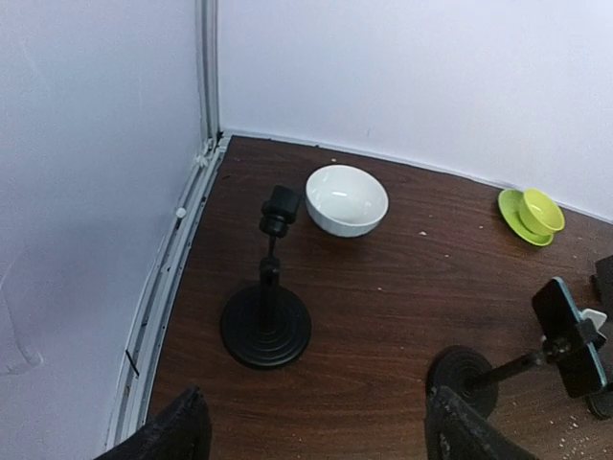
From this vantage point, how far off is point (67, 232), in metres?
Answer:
Around 0.235 metres.
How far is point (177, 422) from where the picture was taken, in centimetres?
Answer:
Somewhere near 7.0 centimetres.
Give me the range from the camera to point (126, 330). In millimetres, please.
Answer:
I'd say 376 millimetres.
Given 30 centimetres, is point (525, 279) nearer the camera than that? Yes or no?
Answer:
no
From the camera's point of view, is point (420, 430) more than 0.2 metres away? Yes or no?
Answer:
yes
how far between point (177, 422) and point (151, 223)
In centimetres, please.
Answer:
That's roughly 42.6 centimetres.
